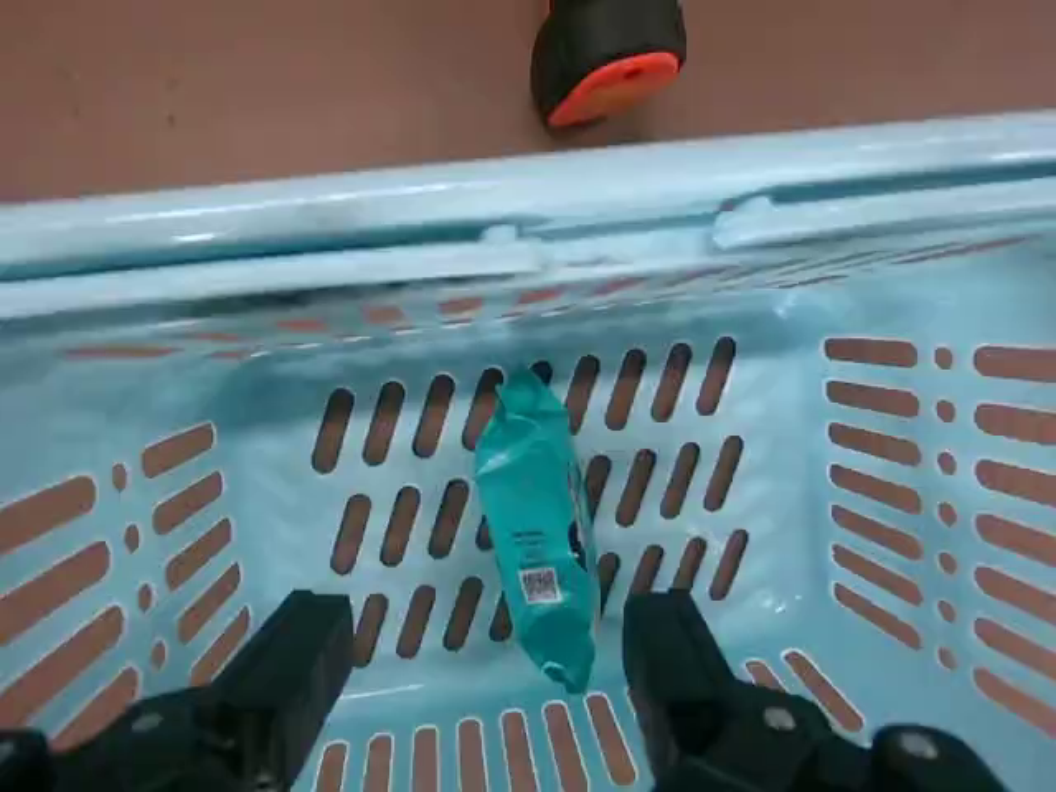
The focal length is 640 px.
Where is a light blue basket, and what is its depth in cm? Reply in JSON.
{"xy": [494, 197], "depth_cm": 9.9}
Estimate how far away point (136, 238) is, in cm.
9.2
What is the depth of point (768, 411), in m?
0.304
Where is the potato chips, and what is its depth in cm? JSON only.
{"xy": [538, 553], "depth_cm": 25.0}
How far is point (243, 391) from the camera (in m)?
0.264
